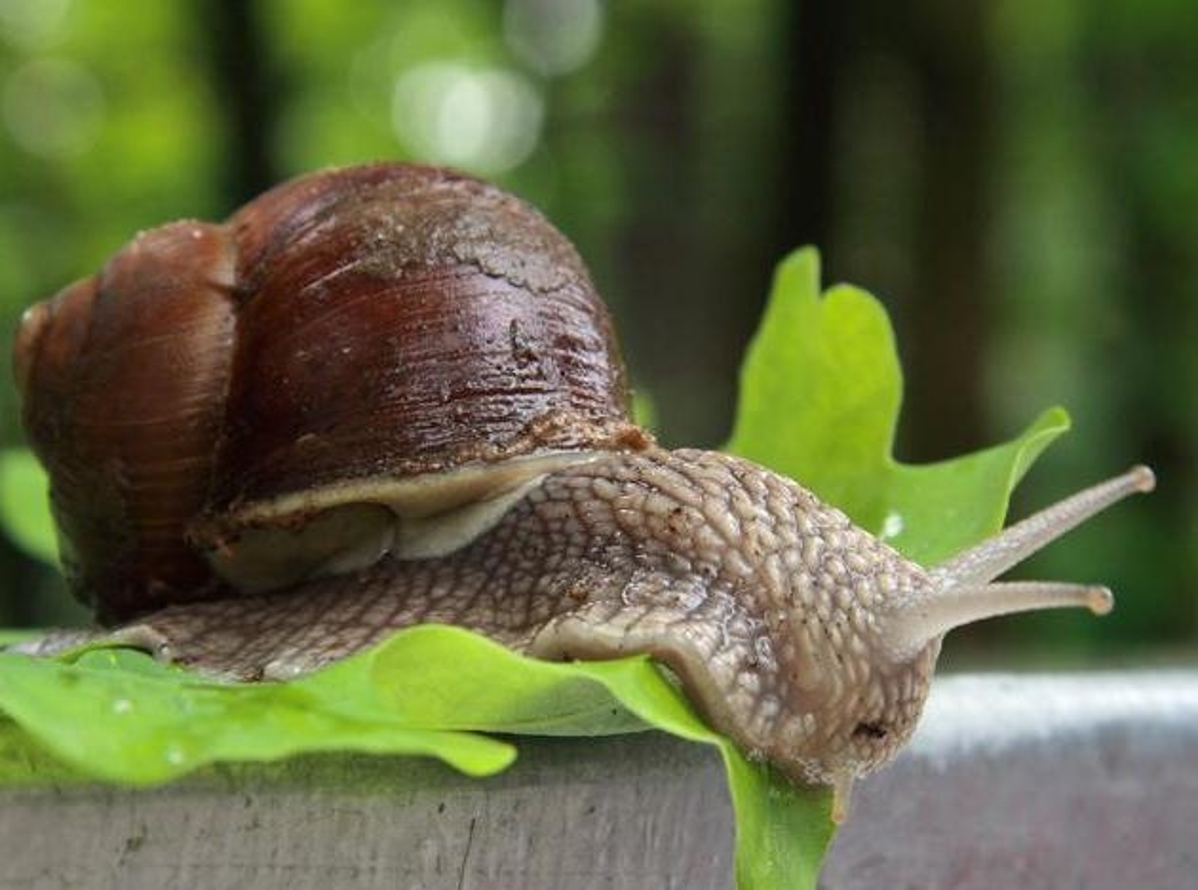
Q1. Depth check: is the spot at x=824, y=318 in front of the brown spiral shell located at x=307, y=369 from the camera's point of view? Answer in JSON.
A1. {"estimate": false}

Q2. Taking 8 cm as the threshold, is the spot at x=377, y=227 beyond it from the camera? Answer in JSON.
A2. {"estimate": true}

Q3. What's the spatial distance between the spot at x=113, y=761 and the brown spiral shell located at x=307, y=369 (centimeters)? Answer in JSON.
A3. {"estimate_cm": 4.6}

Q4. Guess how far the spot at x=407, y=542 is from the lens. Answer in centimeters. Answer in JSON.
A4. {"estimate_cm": 17.1}

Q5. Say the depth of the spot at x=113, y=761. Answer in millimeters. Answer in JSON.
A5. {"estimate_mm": 129}

